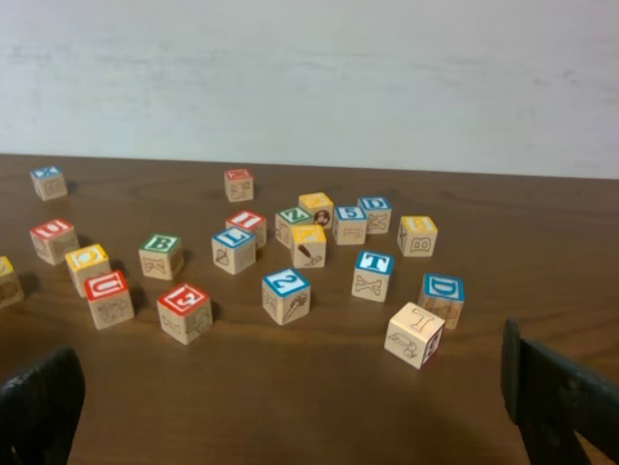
1. If the blue-lettered cube near (286, 288) were nudged slightly leftward in the image, would it get farther sideways from the red-lettered cube near (183, 304)?
Options: no | yes
no
2. Suppose the right side of the image were blacked out. Would the red-lettered cube near (183, 304) be hidden?
Options: yes | no
no
